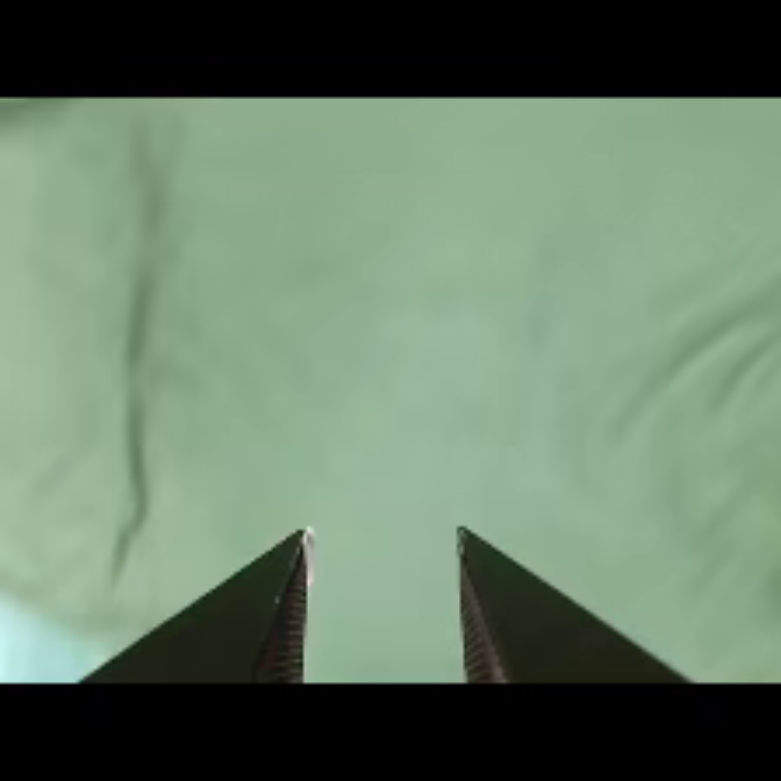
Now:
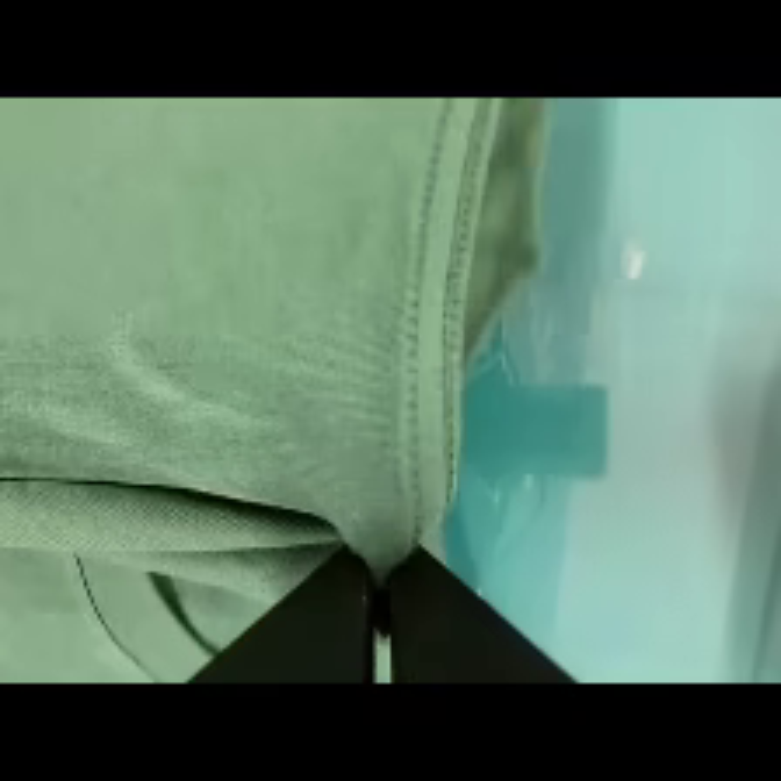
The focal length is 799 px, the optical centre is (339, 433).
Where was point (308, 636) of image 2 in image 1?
on the gripper
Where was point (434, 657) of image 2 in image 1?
on the gripper
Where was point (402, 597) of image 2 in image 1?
on the gripper
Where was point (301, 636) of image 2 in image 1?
on the gripper
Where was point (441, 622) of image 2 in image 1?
on the gripper
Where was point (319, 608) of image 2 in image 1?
on the gripper
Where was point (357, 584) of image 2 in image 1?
on the gripper
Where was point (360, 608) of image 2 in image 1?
on the gripper
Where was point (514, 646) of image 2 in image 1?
on the gripper
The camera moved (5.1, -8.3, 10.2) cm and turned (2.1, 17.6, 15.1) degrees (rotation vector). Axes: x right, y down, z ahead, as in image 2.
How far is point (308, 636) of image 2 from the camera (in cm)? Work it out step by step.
Same point in image 1: it moves with the camera, so can't triangulate
Depth ≈ 11.7 cm
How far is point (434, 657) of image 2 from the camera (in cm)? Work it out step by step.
Same point in image 1: it moves with the camera, so can't triangulate
Depth ≈ 11.6 cm
